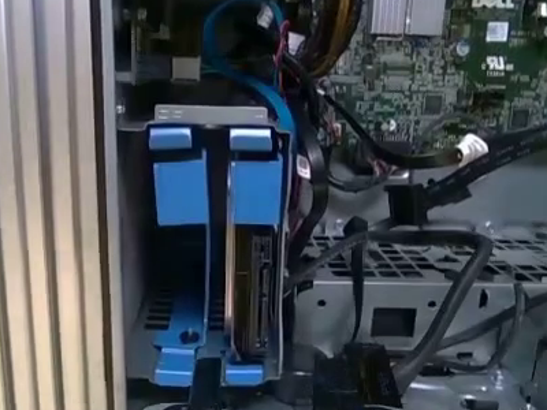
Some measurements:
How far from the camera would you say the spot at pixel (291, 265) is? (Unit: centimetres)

approximately 28.7 centimetres

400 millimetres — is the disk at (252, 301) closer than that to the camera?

yes

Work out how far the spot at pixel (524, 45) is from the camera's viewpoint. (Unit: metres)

approximately 0.351 metres

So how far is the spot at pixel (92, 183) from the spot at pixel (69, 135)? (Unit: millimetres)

approximately 36 millimetres

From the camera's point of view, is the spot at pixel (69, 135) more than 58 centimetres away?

no

